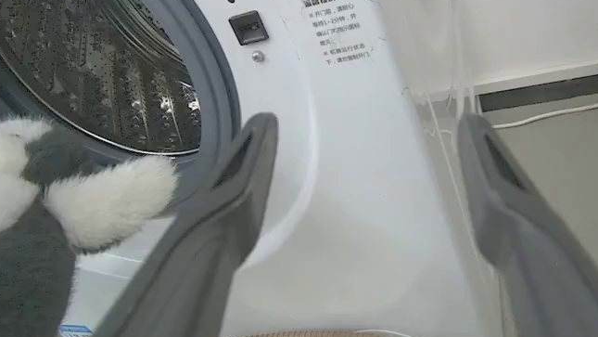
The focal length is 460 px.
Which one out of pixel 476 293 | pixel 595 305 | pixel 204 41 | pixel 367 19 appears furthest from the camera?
pixel 476 293

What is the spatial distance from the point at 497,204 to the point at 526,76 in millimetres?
821

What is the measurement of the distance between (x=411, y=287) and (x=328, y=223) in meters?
0.102

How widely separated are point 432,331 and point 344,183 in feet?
0.677

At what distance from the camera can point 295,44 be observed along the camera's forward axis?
281 millimetres

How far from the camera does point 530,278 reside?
0.070 metres

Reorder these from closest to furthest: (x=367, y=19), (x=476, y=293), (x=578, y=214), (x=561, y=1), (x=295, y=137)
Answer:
(x=367, y=19), (x=295, y=137), (x=476, y=293), (x=578, y=214), (x=561, y=1)

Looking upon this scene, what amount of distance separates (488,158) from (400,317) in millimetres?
396

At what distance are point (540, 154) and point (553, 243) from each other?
0.760 m

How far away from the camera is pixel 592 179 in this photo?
65.9 centimetres

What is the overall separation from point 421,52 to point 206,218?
0.948 ft

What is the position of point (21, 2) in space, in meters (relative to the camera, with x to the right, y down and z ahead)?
(-0.308, -0.185, 0.513)

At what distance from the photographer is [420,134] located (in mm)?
304

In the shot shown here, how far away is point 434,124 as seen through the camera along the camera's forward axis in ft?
1.118

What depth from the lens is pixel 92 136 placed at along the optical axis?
581 millimetres

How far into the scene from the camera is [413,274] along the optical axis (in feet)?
1.326

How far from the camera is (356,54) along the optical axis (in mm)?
274

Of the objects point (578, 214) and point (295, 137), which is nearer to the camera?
point (295, 137)

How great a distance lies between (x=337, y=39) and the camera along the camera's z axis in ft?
0.887

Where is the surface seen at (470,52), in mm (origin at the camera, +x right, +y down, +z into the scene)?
(314, -212, 786)

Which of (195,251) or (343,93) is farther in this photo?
(343,93)

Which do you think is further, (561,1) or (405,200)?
(561,1)

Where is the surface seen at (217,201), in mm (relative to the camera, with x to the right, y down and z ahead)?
(-15, 6, 87)
